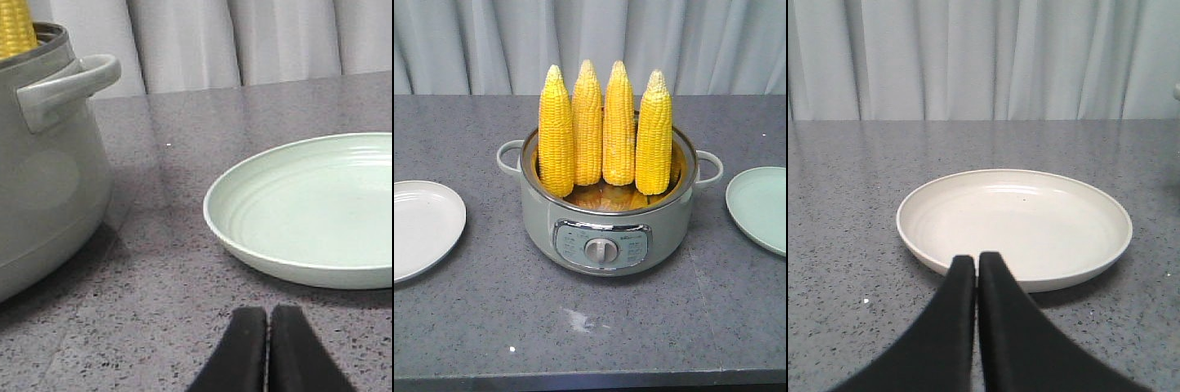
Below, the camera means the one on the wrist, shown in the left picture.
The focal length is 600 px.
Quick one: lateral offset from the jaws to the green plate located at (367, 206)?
0.069 metres to the right.
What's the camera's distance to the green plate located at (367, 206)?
Around 0.404 metres.
